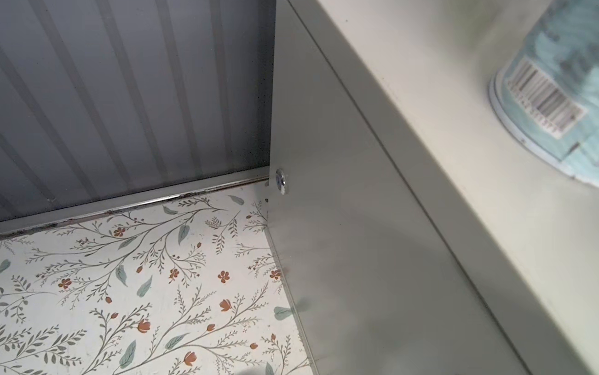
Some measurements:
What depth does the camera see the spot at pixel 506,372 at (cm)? about 10.1 centimeters
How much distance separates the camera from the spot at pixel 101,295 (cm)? about 40.1 centimeters
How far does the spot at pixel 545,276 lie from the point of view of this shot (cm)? about 9.2 centimeters
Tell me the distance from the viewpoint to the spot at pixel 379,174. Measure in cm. about 15.2 centimeters
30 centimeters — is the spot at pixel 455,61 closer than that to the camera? yes
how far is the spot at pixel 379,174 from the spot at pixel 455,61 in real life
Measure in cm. about 6.1 centimeters
